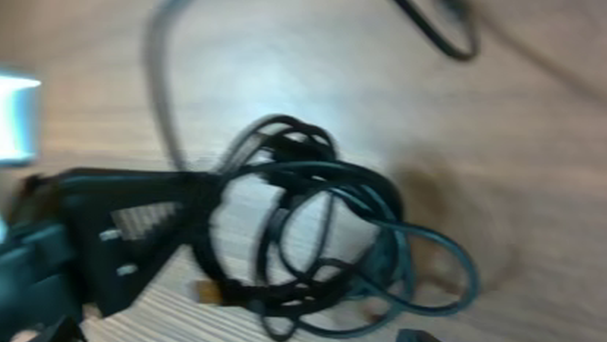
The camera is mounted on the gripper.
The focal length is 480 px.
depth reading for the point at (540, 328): 11 in
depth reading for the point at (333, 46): 15 in
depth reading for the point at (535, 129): 11 in
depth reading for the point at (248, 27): 17 in
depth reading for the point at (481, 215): 12 in
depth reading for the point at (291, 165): 10 in
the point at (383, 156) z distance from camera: 13 in
